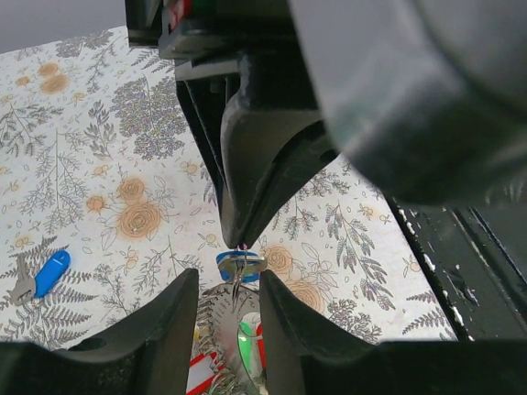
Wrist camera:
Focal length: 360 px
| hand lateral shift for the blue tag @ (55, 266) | Left: 6.4 in |
